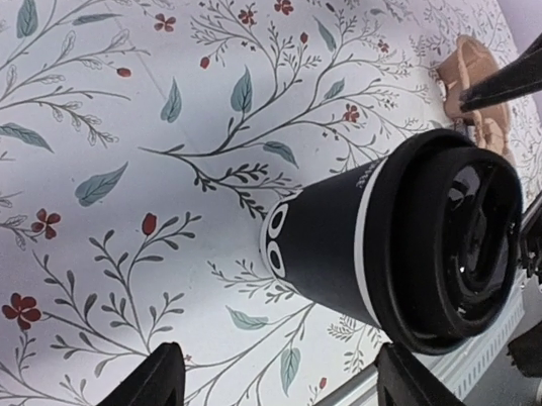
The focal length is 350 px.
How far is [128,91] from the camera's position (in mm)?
170

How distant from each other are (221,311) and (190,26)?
171 mm

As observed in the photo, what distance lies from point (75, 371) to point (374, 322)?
0.147 metres

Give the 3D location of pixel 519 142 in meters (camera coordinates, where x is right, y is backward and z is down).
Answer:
(0.373, -0.421, -0.087)

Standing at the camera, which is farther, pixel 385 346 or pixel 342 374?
pixel 342 374

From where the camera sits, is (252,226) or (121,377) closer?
(121,377)

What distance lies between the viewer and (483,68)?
1.028 feet

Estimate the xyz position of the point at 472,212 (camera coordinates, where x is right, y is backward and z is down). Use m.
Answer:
(0.067, -0.101, 0.004)

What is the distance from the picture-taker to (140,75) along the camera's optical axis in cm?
17.4

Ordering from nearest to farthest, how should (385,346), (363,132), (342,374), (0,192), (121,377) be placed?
(385,346), (0,192), (121,377), (342,374), (363,132)

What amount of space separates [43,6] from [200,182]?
0.466 ft

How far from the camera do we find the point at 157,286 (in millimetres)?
170

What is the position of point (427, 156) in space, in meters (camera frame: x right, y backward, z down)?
(0.054, -0.110, -0.016)

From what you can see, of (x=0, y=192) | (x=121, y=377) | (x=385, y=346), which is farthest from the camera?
(x=121, y=377)

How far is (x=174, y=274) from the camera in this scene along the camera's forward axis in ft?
0.577

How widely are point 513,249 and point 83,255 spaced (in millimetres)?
199

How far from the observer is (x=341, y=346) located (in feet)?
0.736

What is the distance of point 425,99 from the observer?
0.976ft

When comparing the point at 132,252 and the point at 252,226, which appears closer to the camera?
the point at 132,252

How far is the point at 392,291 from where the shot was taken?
0.331ft

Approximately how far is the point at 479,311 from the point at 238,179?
0.143 metres

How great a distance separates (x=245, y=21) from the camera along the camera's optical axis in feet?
0.685

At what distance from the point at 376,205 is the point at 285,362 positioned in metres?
0.142
